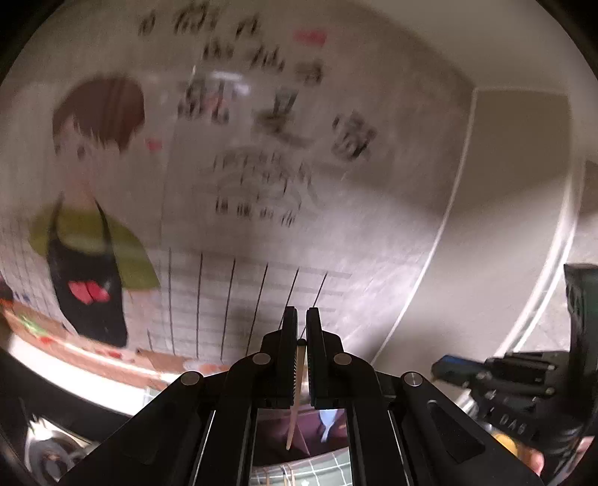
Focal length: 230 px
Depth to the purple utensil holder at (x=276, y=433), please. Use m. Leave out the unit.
0.283
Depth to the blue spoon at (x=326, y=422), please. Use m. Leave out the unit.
0.298
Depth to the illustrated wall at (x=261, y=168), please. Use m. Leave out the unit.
0.234
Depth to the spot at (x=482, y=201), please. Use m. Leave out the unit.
0.255
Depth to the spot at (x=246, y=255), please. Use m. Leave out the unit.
0.272
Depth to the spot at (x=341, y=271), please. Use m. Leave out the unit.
0.316
